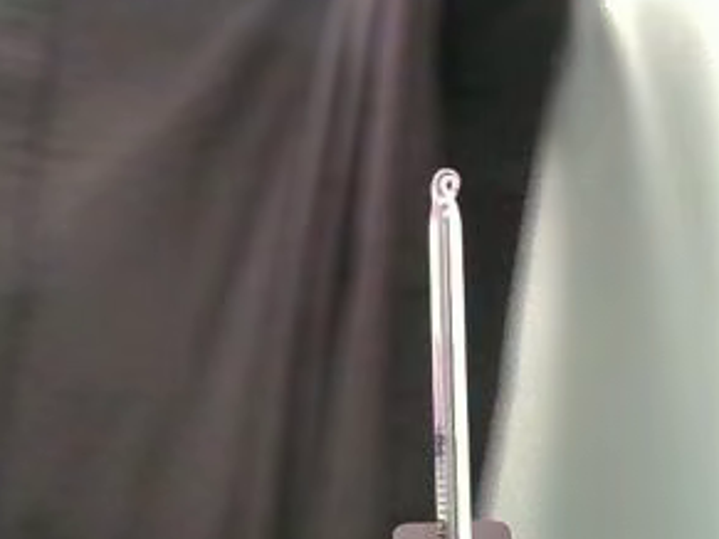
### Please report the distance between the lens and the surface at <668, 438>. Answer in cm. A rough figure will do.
108 centimeters

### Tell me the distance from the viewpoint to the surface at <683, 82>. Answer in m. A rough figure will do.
1.14 meters

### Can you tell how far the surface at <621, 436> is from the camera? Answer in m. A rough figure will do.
1.16 meters

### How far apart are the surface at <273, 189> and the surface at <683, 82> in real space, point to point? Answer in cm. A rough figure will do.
54 centimeters

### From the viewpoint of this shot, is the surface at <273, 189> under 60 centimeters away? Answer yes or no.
no

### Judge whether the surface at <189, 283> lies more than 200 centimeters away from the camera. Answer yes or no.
no

